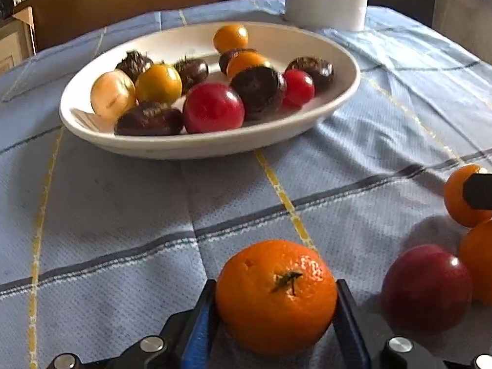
[request] Should I tell a person facing the camera to turn to their left from the mandarin near 275,294 to find the red apple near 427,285?
[reply] Yes
[request] Which word wrongly describes where the mandarin near 275,294 is relative to the red apple, right or left?
[reply] Right
